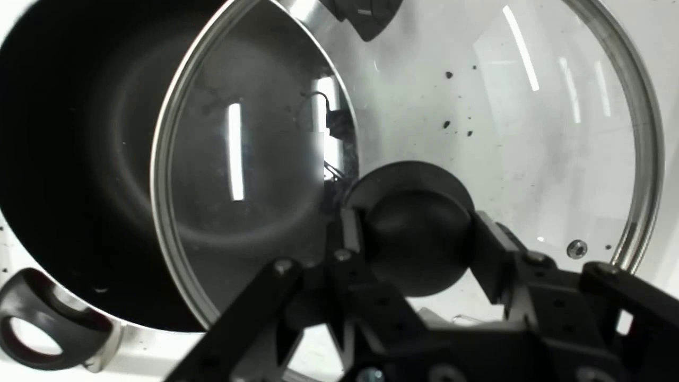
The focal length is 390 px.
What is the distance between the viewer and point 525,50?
0.313 metres

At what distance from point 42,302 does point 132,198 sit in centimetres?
10.4

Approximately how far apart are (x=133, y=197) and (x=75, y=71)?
11.3 cm

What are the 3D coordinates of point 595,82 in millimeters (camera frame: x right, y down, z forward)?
(209, -90, 320)

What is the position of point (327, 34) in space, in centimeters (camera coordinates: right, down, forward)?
(-1.1, -12.7, 31.4)

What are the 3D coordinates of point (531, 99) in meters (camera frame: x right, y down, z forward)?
(0.159, -0.077, 0.324)

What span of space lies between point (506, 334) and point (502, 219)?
27.9 cm

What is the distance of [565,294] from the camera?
0.101m

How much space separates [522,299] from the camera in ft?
0.350

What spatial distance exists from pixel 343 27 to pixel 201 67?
0.458ft

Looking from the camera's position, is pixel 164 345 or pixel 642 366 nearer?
pixel 642 366

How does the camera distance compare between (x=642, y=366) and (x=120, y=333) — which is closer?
(x=642, y=366)

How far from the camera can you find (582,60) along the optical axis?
1.032 feet

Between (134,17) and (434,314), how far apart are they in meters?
0.365

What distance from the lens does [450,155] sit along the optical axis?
0.339m

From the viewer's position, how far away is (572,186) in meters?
0.344

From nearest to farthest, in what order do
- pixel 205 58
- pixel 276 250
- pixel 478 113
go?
1. pixel 205 58
2. pixel 276 250
3. pixel 478 113

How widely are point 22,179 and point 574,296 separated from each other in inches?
13.81

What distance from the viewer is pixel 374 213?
0.154 m

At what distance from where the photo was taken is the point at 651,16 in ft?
0.998

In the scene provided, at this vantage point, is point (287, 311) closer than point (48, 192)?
Yes

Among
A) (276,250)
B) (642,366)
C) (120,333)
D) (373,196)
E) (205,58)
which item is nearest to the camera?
(642,366)

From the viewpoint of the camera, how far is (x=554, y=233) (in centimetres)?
35.6
